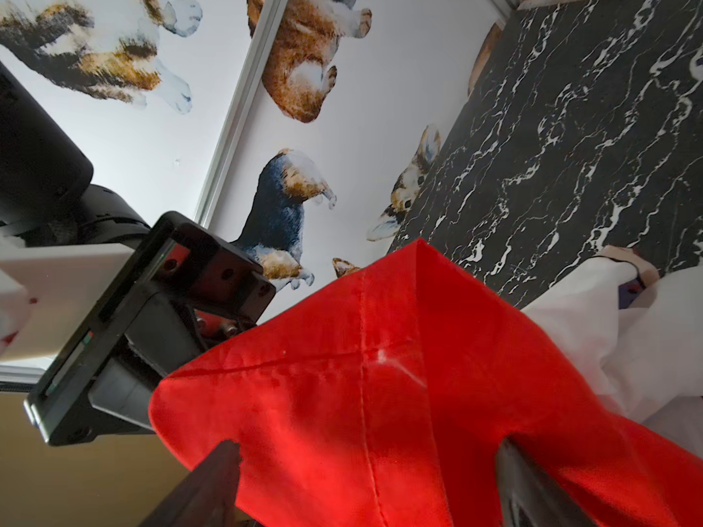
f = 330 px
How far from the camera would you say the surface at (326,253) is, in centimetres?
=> 81.5cm, roughly.
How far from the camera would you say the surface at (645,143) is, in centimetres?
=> 40.8cm, roughly.
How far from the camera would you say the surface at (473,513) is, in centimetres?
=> 8.8cm, roughly.
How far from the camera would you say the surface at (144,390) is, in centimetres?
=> 12.8cm, roughly.
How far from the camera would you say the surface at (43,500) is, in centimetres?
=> 90.0cm, roughly.
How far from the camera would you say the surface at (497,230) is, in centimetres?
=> 56.4cm, roughly.
